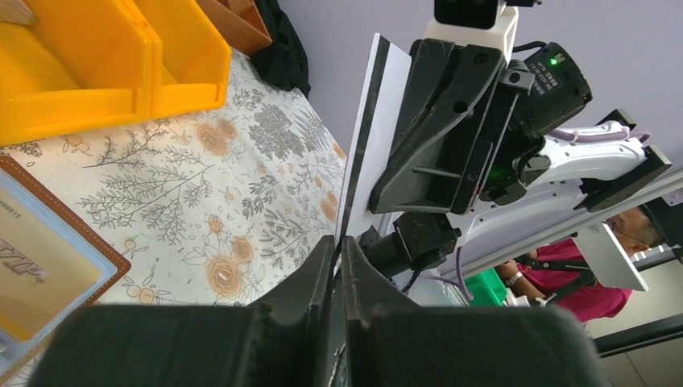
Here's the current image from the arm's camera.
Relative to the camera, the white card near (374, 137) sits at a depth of 6 inches.
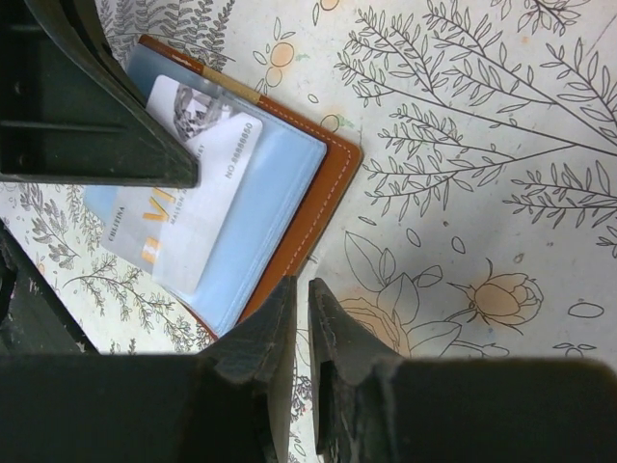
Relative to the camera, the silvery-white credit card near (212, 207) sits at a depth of 7 inches.
